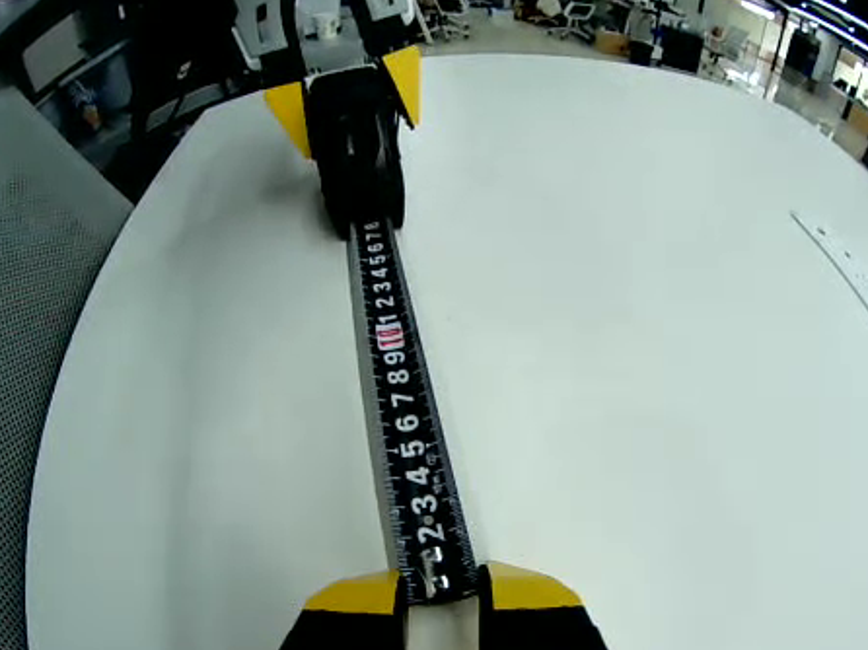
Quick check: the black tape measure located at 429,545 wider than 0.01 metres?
Yes
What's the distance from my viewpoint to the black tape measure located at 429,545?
11.5 centimetres, roughly.
